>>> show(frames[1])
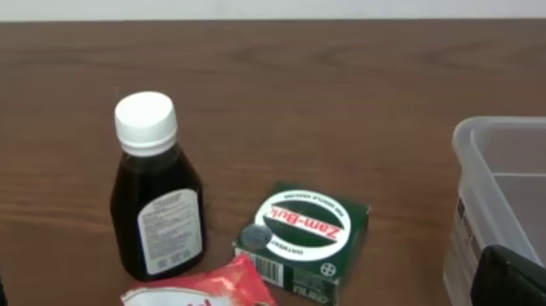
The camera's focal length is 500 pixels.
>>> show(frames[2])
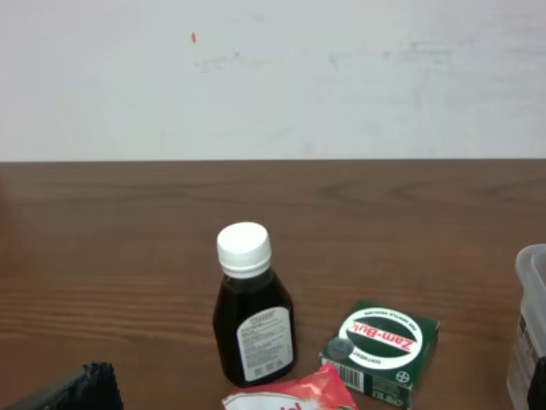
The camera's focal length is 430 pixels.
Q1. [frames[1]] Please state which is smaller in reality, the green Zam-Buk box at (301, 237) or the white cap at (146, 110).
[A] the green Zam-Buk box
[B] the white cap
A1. [B] the white cap

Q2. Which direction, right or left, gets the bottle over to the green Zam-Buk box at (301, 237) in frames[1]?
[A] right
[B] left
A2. [A] right

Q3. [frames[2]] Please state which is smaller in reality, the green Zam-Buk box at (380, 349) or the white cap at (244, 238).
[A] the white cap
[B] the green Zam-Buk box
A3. [A] the white cap

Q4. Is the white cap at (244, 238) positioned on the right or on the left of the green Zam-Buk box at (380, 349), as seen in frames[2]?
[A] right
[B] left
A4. [B] left

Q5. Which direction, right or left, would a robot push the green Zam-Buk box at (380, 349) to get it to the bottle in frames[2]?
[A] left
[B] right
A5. [A] left

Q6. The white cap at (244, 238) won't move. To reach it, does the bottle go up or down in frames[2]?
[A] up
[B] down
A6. [A] up

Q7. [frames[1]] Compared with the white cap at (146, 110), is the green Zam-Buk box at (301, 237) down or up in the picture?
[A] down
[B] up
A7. [A] down

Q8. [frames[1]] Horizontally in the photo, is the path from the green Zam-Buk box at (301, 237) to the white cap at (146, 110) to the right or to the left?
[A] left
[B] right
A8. [A] left

